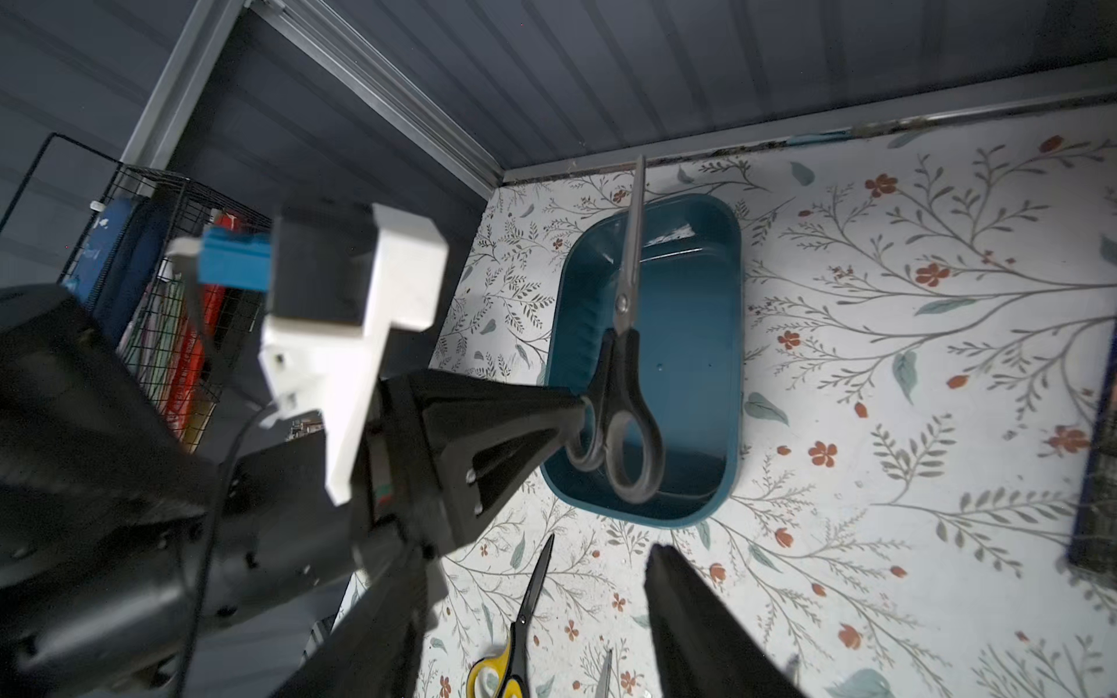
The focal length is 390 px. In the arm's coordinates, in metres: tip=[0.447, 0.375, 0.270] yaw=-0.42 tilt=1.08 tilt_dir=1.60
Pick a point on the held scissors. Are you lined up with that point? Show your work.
Held scissors: at (622, 374)
Spot straight below the gripper: (774, 557)
Offset right in the image ~ -0.004 m
Offset up in the image ~ 0.066 m
Image right, in the arm's axes = (cos(yaw), sin(yaw)) = (cos(-0.42), sin(-0.42)) = (0.913, -0.408)
Image up, in the arm's axes = (-sin(yaw), cos(yaw)) = (0.408, 0.913)
Move = offset right * image right + offset up * image up = -0.004 * (0.913, -0.408) + 0.066 * (0.408, 0.913) = (0.023, 0.062) m
Goal = tip + move = (0.447, 0.375) + (0.023, 0.062) = (0.470, 0.437) m
Distance to move = sqrt(0.023**2 + 0.062**2) = 0.066 m
Lined up (within 0.02 m)? 0.066 >= 0.02, so no
